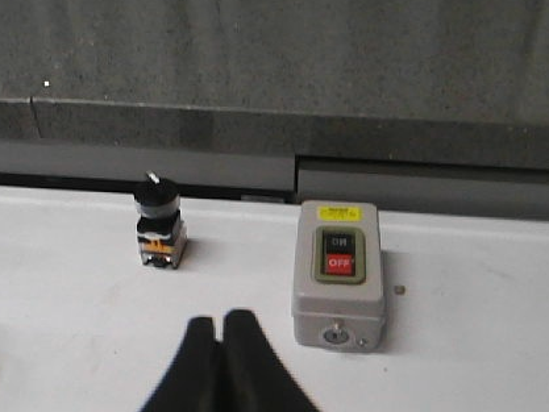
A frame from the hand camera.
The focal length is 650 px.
**Verify: width of the grey start-stop button box at (339, 279) > 0.1 meters? Format: JSON**
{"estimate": false}

**How long is the grey start-stop button box at (339, 279) in reality (m)? Format: JSON**
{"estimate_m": 0.106}

